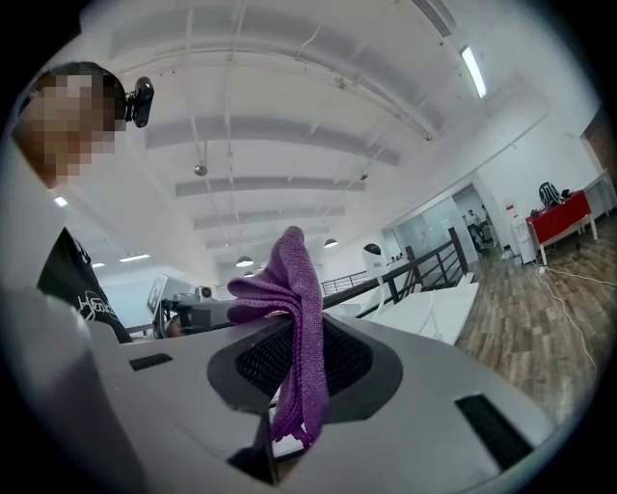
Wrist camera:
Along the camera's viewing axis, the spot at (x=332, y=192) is 4.95 meters out.
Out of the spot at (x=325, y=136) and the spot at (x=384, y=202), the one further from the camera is the spot at (x=384, y=202).
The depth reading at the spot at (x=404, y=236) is 5.95 meters.
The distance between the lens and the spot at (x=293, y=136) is 2.47 meters.
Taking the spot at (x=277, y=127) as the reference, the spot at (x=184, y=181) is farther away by 0.43 meters.
